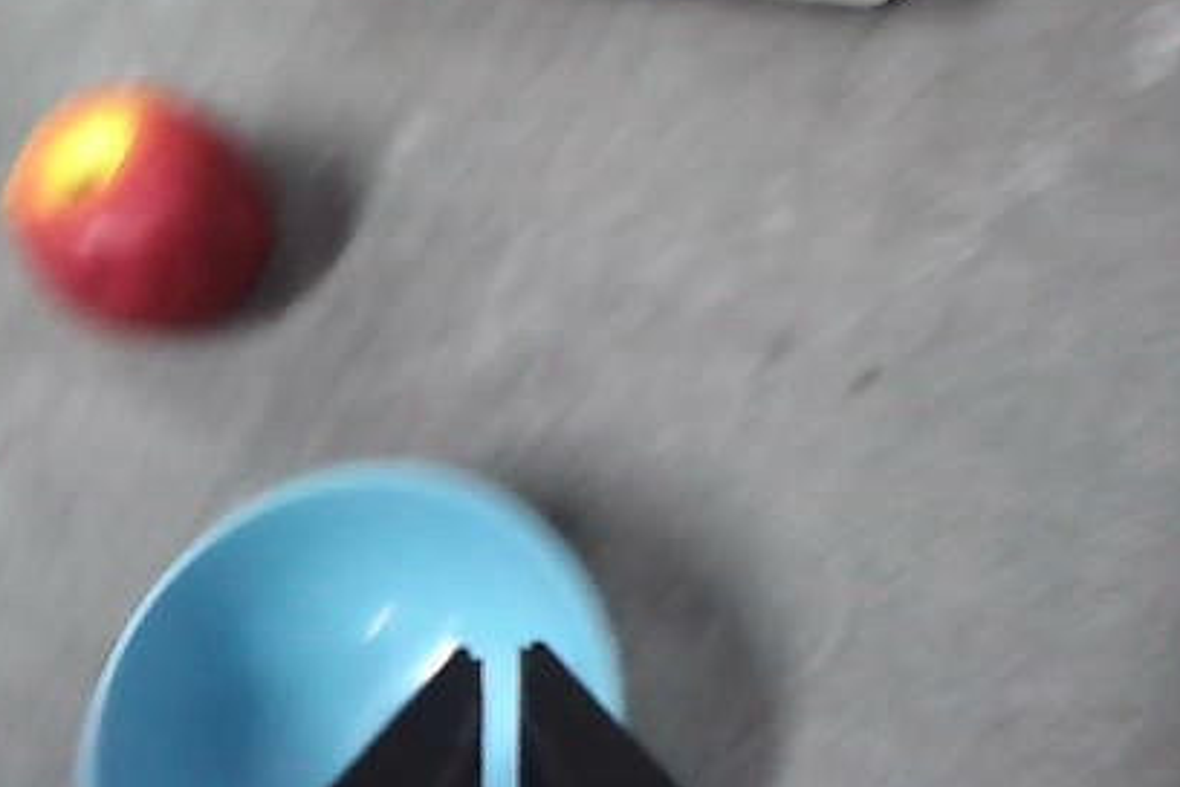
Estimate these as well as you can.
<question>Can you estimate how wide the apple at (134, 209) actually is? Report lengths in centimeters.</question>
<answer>8 centimeters</answer>
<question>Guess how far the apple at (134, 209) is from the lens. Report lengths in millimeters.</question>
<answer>359 millimeters</answer>
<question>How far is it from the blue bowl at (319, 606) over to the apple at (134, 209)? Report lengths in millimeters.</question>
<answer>123 millimeters</answer>
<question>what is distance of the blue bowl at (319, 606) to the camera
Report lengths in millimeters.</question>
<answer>321 millimeters</answer>
